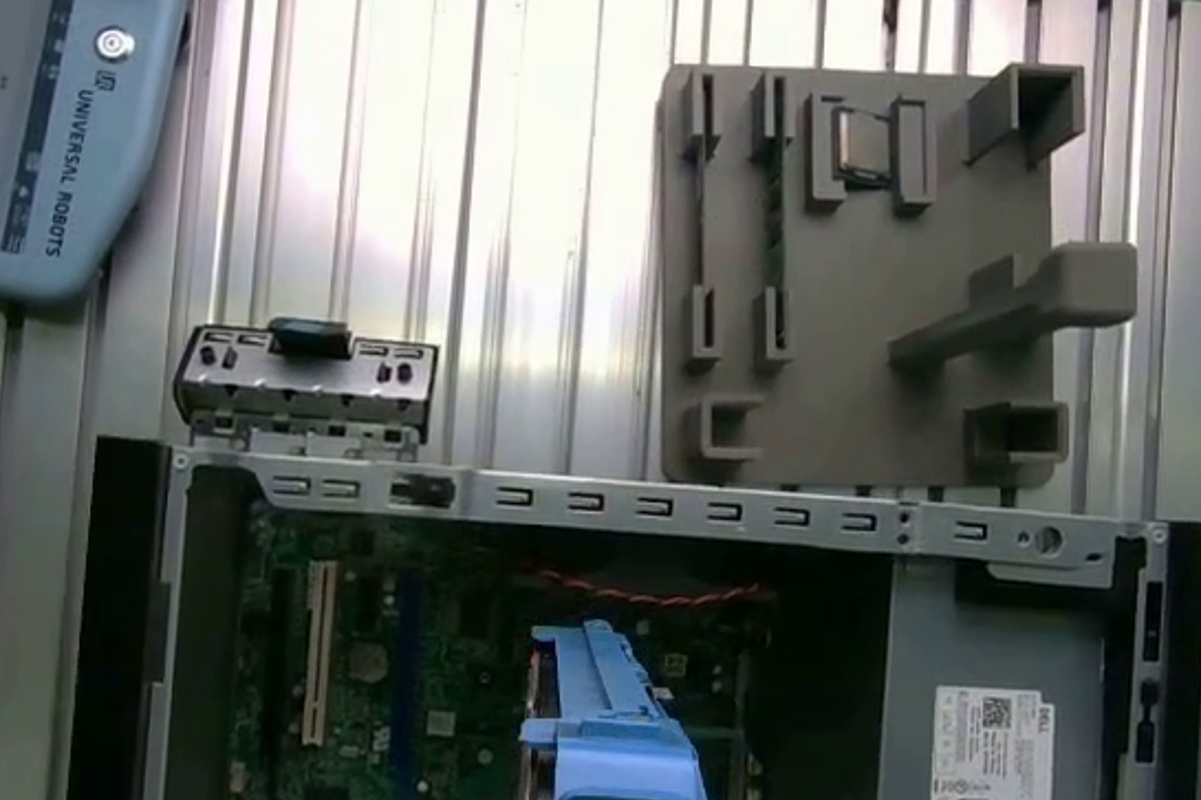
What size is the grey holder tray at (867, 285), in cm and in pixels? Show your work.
Actual span ~ 20.4 cm
Edges: (665, 278), (1134, 275)
Span in pixels = sqrt((1134 - 665)**2 + (278 - 275)**2) = 469 px
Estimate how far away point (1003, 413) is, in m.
0.43
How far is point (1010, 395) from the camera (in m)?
0.45
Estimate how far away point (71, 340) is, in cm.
43.4
